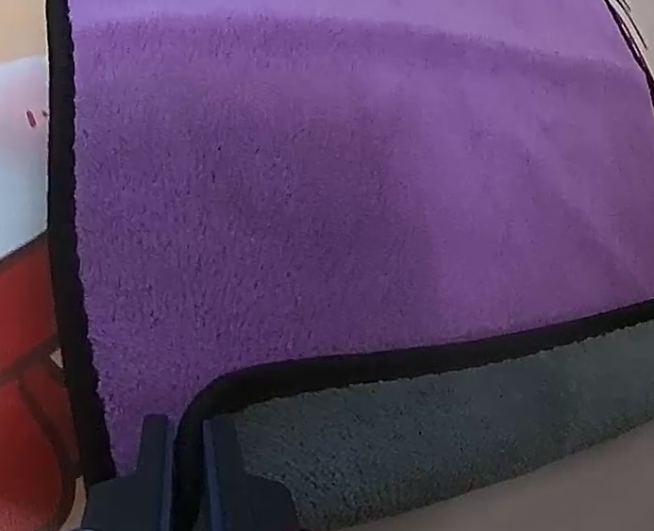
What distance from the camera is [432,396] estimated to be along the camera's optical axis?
0.536ft

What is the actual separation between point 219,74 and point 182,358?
90mm

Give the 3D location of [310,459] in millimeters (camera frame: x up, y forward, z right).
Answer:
(-48, 140, -3)

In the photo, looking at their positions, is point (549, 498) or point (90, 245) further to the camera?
point (549, 498)

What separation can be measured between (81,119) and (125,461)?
0.320 ft

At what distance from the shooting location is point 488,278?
0.194 metres

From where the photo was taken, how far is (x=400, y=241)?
0.601 ft

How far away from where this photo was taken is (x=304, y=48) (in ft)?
0.623

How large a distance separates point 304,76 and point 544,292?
0.113 meters

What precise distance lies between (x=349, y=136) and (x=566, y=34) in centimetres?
15.5

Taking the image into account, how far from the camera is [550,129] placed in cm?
22.9

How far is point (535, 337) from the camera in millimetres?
192

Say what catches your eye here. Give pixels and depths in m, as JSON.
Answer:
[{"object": "purple towel", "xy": [329, 99], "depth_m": 0.188}]

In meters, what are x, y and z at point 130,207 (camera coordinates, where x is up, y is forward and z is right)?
(0.016, 0.152, -0.053)

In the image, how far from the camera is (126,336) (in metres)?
0.143

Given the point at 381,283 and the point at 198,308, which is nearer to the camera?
the point at 198,308

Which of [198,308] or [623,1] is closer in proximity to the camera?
[198,308]

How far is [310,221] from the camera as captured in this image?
0.172 m
